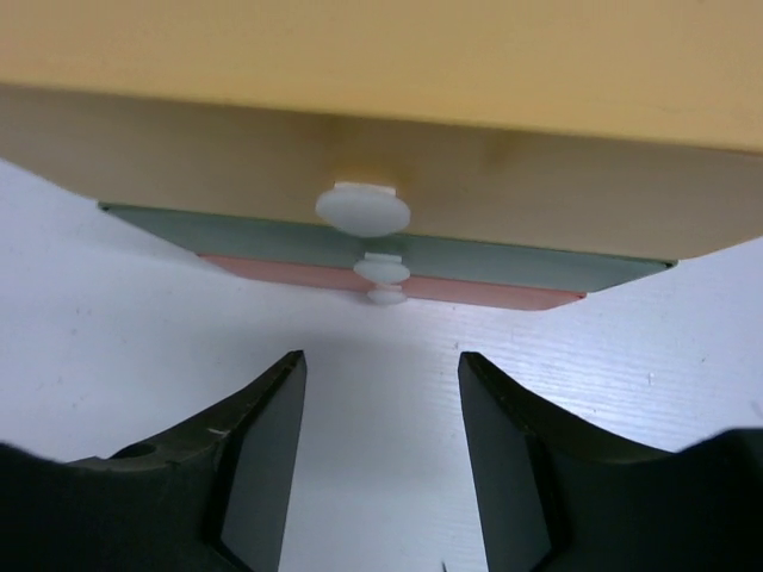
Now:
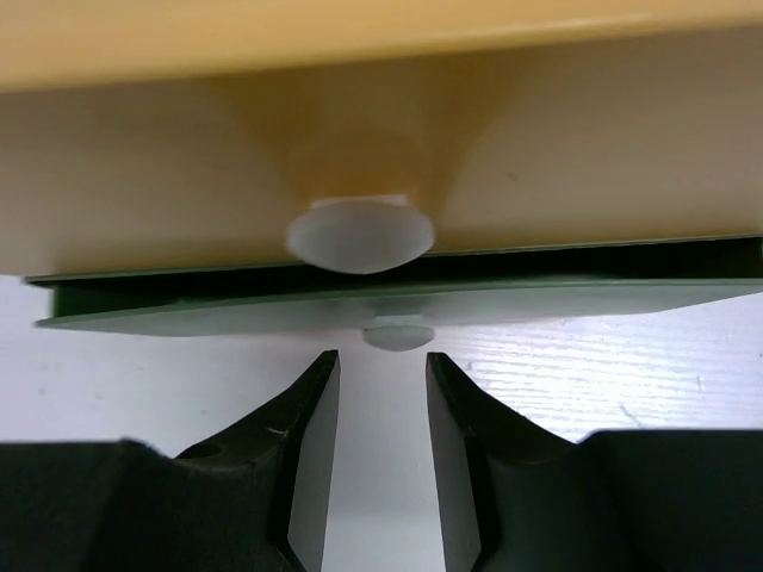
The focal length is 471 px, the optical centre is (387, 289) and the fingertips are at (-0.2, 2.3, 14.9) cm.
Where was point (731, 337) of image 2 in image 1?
[680, 343]
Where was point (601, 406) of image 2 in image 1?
[565, 391]
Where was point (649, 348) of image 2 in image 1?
[610, 345]
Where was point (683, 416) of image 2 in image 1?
[632, 405]
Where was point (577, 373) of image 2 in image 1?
[547, 360]
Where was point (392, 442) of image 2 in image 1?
[380, 410]
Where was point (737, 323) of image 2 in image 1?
[685, 331]
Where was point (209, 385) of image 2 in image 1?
[225, 341]
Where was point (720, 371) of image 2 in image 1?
[668, 370]
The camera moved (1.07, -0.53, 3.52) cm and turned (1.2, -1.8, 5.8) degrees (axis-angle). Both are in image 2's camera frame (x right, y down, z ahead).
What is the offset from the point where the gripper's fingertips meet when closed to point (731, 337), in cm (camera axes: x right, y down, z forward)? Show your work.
Same point in image 1: (680, 343)
Lens distortion: small
Corrected for the turn = (680, 343) rotated by (-1.2, 1.8, -5.8) degrees = (706, 323)
Disparity in x = 706 - 731 = -25 px
Pixels from centre = 706 - 387 = 319 px
Depth = (focal length * move right - pixels from centre * move ahead) / disparity = (471 * 1.07 - 319 * 3.52) / (-25) = (503.97 - 1122.88) / (-25) = -618.91 / (-25) = 24.8 cm
Right of the camera ≈ 18.4 cm
Down from the camera ≈ 2.6 cm
Offset = (right, down, depth) - fingertips = (18.4, 2.6, 24.8) - (-0.2, 2.3, 14.9) = (18.6, 0.3, 9.9) cm
Between the fingers? no
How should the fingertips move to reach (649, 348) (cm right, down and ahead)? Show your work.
Same point in image 1: (610, 345)
Lens distortion: small
Corrected for the turn = (610, 345) rotated by (-1.2, 1.8, -5.8) degrees = (634, 332)
Disparity in y = 332 - 348 = -16 px
Pixels from centre = 332 - 289 = 43 px
Depth = (focal length * move down - pixels from centre * move ahead) / disparity = (471 * (-0.53) - 43 * 3.52) / (-16) = (-249.63 - 151.36) / (-16) = -400.99 / (-16) = 25.1 cm
Right of the camera = (x - centre x) * depth / focal length = (649 - 387) * 25.1 / 471 = 14.0 cm
Down from the camera = (y - centre y) * depth / focal length = (348 - 289) * 25.1 / 471 = 3.1 cm
Offset = (right, down, depth) - fingertips = (14.0, 3.1, 25.1) - (-0.2, 2.3, 14.9) = (14.2, 0.8, 10.2) cm
Between the fingers? no
